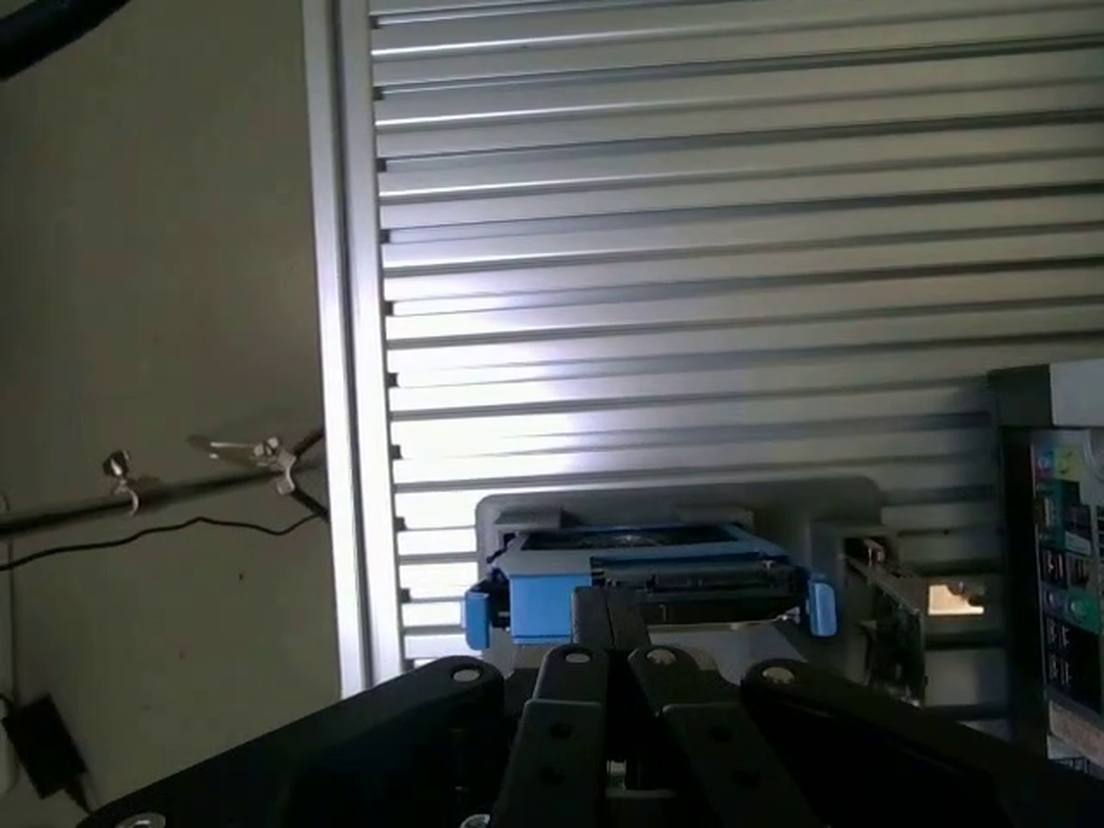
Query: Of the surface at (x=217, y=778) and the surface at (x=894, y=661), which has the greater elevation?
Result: The surface at (x=217, y=778)
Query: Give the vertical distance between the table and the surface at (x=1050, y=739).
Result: Approx. 0.017 m
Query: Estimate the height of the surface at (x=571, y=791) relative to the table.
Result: Approx. 0.301 m
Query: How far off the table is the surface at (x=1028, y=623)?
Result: Approx. 0.016 m
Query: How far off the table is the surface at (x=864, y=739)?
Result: Approx. 0.280 m
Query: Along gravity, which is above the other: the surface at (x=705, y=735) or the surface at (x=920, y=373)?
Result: The surface at (x=705, y=735)
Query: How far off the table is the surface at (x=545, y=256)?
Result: Approx. 0.000 m
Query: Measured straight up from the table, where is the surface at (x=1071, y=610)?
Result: Approx. 0.038 m
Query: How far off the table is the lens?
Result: Approx. 0.374 m
